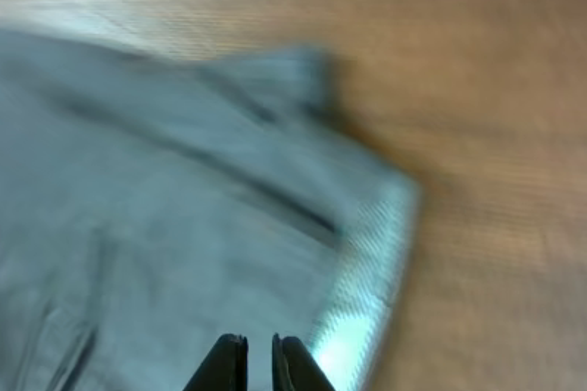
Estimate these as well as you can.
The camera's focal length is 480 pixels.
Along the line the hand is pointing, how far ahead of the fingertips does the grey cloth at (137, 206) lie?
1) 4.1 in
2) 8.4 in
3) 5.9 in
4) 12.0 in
3
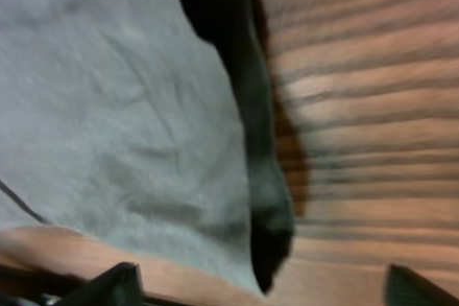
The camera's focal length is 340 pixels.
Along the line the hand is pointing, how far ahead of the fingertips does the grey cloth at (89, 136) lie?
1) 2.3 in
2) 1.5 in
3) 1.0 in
1
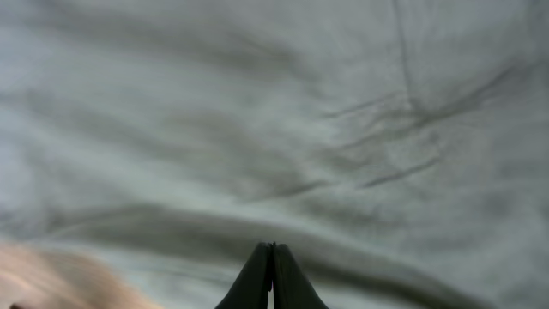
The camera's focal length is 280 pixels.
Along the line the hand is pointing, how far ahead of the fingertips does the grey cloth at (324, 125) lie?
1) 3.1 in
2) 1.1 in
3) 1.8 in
3
